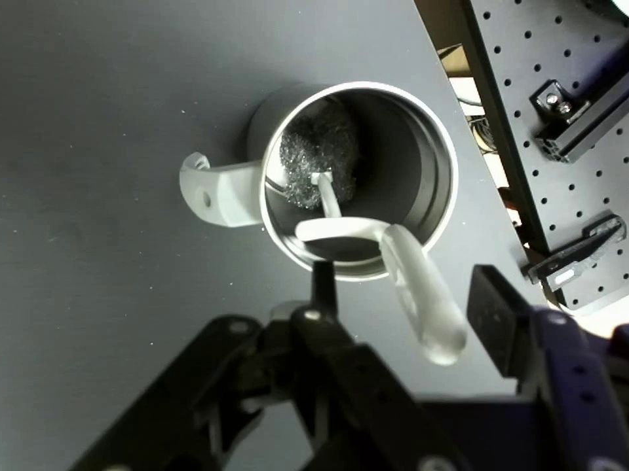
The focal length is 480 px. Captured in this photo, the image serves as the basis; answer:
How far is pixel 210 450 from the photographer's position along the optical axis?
0.283ft

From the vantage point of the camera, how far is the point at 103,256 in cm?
42.5

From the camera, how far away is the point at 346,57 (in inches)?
16.04

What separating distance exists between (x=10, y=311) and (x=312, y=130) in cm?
31.0

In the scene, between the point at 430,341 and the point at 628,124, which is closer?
the point at 430,341

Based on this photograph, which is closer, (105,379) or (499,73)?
(499,73)

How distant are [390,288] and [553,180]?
0.618 feet

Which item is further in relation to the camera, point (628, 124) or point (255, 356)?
point (628, 124)

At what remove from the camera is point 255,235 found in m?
0.439

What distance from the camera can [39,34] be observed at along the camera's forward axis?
373mm

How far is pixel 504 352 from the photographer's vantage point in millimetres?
138

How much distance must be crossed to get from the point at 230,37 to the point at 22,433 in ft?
1.359

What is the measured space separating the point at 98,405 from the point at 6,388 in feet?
0.268

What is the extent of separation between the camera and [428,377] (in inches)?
19.87

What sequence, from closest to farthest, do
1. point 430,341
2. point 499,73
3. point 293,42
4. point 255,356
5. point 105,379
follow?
point 255,356
point 430,341
point 293,42
point 499,73
point 105,379

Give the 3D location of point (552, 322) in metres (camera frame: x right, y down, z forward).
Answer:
(0.061, 0.022, 0.122)

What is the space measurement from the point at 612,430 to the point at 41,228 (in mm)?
438

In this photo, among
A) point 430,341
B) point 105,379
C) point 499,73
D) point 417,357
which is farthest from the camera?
point 417,357

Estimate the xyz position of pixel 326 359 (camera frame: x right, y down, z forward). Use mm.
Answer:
(2, 26, 98)

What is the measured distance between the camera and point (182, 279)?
44.1 cm

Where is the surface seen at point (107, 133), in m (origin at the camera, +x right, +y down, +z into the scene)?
(-0.171, -0.085, 0.398)

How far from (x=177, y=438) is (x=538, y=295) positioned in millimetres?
490

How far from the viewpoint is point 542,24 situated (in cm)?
42.1
